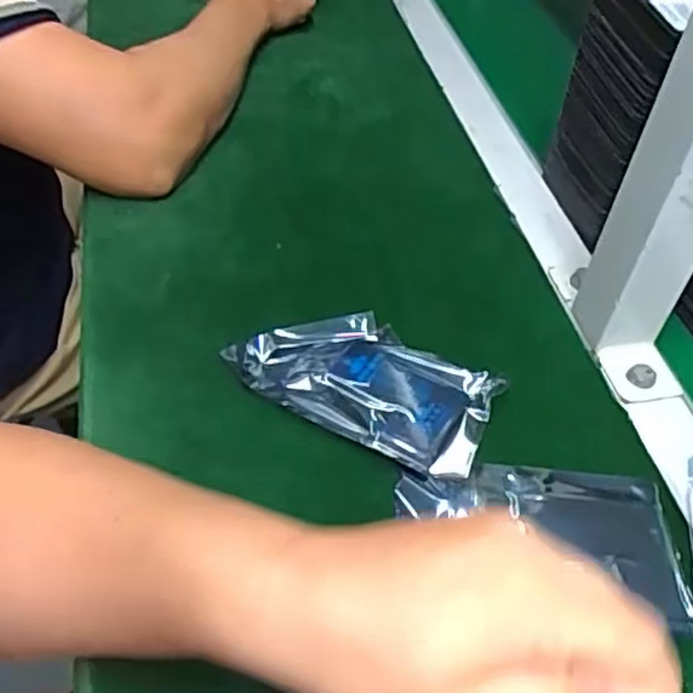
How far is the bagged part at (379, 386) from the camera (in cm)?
40.2
